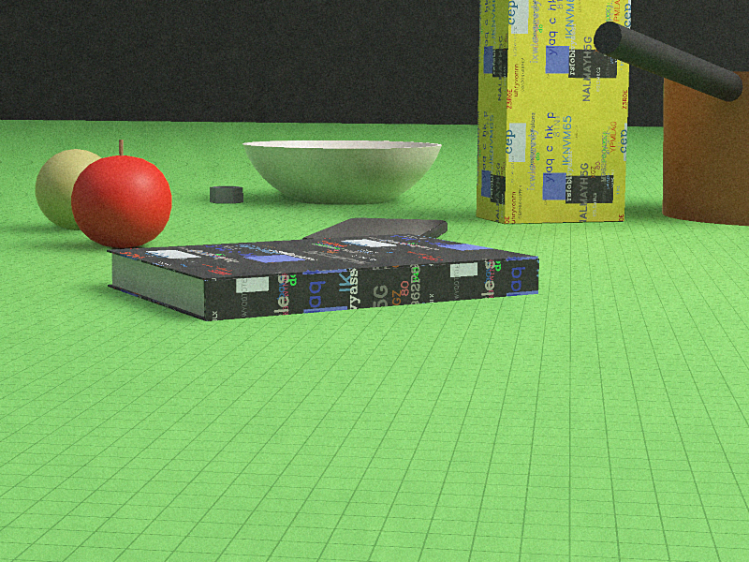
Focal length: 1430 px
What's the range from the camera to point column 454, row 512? Estimated at 34.5 centimeters.
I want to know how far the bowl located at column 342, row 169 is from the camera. I'd say 119.4 centimeters.
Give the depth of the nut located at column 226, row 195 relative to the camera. Close to 123.9 centimeters.
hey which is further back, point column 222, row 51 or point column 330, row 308 point column 222, row 51
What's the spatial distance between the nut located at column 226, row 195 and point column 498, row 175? I'd say 27.4 centimeters.
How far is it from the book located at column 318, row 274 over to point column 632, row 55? They're about 39.3 centimeters apart.
